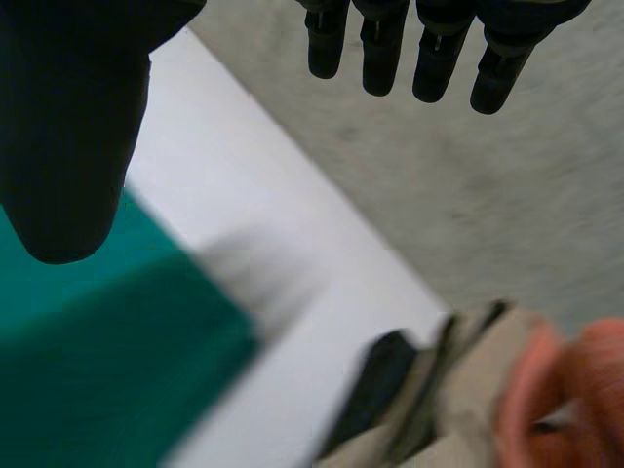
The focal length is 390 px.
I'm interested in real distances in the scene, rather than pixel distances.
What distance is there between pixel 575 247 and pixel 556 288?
0.06 m

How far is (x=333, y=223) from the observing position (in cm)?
50.8

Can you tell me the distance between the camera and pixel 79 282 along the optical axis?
203 millimetres

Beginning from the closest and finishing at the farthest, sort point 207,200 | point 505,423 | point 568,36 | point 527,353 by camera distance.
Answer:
point 505,423 < point 527,353 < point 207,200 < point 568,36

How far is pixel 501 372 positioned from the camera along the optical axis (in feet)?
0.68

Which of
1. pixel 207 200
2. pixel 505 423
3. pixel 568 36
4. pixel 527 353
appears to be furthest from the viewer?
pixel 568 36

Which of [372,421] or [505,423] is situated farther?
[372,421]

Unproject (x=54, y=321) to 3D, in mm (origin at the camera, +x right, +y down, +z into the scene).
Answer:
(-122, 43, 182)

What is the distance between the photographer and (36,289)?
0.612 feet

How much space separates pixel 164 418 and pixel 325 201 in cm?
38.5

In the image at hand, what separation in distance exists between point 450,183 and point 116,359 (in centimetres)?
48.0

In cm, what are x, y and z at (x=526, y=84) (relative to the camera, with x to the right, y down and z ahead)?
(27.6, -18.6, 48.2)

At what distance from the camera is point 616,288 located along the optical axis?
0.50m

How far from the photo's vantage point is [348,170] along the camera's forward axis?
593mm

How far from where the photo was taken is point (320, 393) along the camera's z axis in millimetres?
274

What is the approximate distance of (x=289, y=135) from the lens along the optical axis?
2.000 feet

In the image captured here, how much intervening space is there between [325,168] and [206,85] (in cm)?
21.1

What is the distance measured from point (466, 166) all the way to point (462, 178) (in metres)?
0.02

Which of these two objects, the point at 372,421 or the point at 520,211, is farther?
the point at 520,211

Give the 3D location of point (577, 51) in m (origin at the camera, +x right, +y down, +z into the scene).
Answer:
(0.322, -0.215, 0.455)

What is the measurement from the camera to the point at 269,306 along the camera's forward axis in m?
0.30

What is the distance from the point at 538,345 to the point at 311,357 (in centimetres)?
15.3

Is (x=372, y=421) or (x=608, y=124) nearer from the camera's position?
(x=372, y=421)
